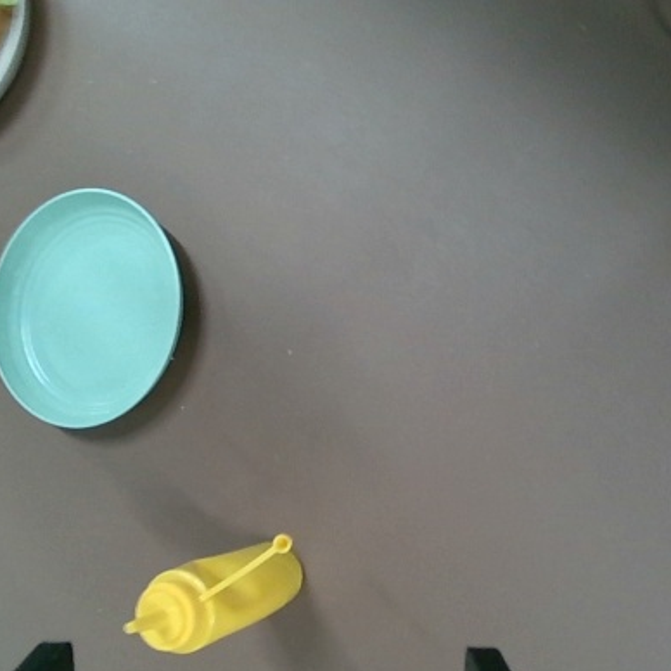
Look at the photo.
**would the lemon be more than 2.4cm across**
no lemon in this image

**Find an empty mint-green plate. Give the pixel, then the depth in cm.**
(83, 308), 57.3cm

